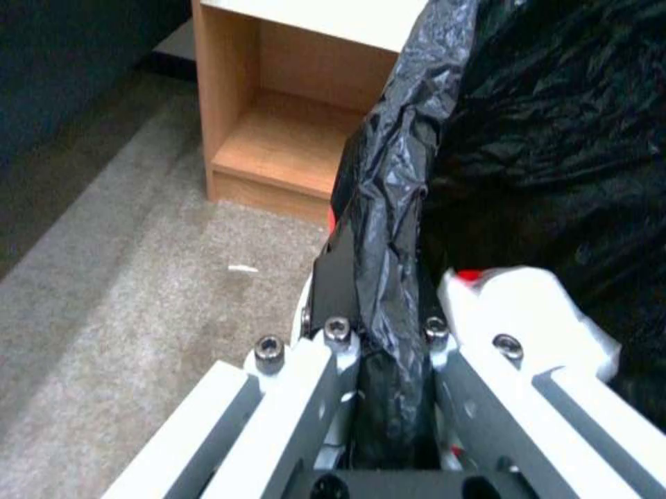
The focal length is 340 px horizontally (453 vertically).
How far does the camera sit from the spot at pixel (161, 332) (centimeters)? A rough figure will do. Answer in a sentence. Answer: The camera is separated from the spot at pixel (161, 332) by 50 centimeters.
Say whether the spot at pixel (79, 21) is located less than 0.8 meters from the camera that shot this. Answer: Yes
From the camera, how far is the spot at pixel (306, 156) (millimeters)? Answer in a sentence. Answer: The camera is separated from the spot at pixel (306, 156) by 699 millimeters.
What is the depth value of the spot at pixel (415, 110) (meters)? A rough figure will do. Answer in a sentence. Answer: Seen from the camera, the spot at pixel (415, 110) lies at a depth of 0.11 meters.
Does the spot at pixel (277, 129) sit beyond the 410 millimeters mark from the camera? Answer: Yes
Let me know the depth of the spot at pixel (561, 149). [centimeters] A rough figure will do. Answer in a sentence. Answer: Relative to the camera, the spot at pixel (561, 149) sits at a depth of 19 centimeters.
